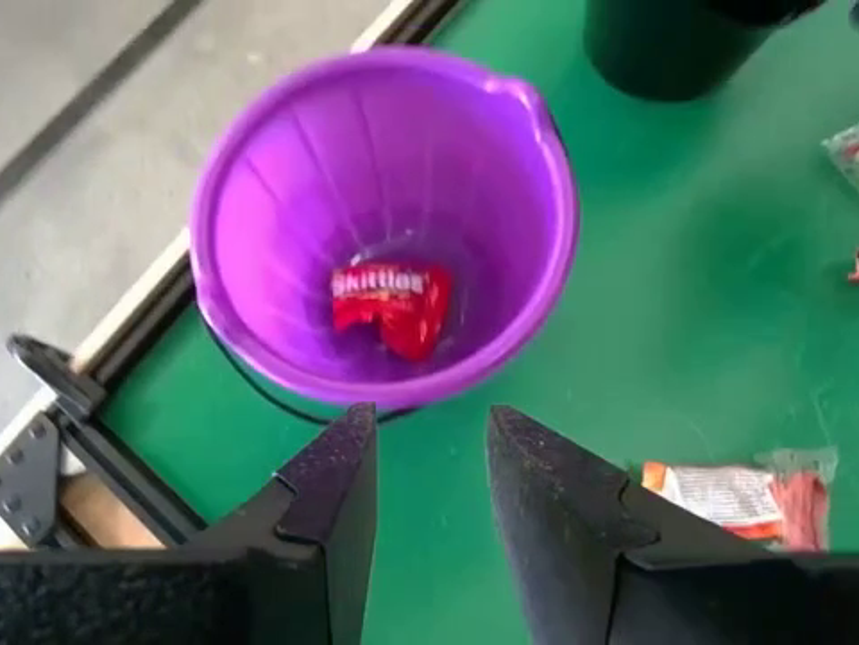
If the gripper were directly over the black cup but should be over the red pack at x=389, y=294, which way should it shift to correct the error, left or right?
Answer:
left
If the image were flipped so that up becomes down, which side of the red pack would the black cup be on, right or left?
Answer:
right
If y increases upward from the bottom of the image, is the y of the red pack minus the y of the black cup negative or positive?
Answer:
negative
